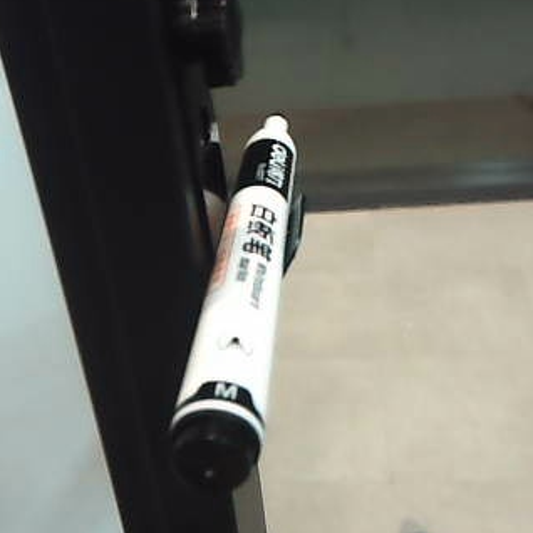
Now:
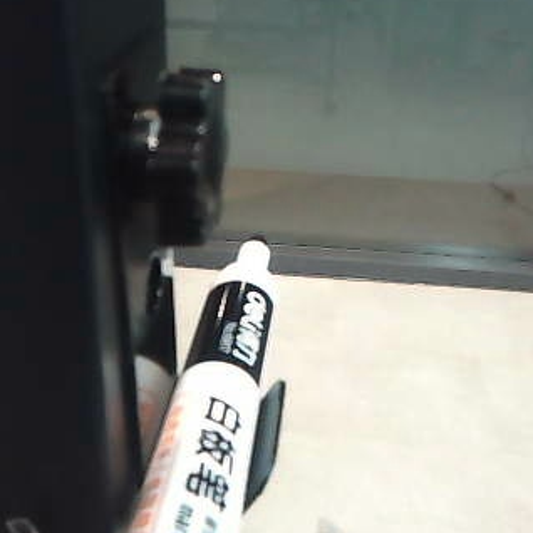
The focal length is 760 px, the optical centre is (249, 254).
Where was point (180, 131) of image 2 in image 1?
[210, 5]
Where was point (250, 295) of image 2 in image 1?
[274, 146]
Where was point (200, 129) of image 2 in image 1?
[222, 3]
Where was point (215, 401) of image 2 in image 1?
[256, 206]
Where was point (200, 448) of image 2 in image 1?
[249, 230]
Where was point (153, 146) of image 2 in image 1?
[194, 18]
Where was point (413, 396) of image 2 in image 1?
[458, 311]
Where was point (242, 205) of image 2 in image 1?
hidden
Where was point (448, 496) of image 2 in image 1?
[501, 400]
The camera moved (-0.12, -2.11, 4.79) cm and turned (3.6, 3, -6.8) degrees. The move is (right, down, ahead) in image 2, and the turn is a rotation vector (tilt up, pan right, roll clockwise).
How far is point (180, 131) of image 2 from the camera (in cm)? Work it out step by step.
Same point in image 1: (210, 5)
Lens distortion: small
Without the rotation = (210, 5) rotated by (-3.6, -3, 6.8) degrees = (198, 51)
Parallax in y = 51 - 131 = -80 px
Pixels from centre = 51 - 254 = -203 px
Depth = (focal length * move down - pixels from centre * move ahead) / parallax = (760 * (-2.11) - (-203) * 4.79) / (-80) = (-1603.6 - (-972.37)) / (-80) = -631.23 / (-80) = 7.9 cm
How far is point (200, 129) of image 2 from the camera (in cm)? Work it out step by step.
Same point in image 1: (222, 3)
Lens distortion: small
Without the rotation = (222, 3) rotated by (-3.6, -3, 6.8) degrees = (210, 51)
Parallax in y = 51 - 129 = -78 px
Pixels from centre = 51 - 254 = -203 px
Depth = (focal length * move down - pixels from centre * move ahead) / parallax = (760 * (-2.11) - (-203) * 4.79) / (-78) = (-1603.6 - (-972.37)) / (-78) = -631.23 / (-78) = 8.1 cm
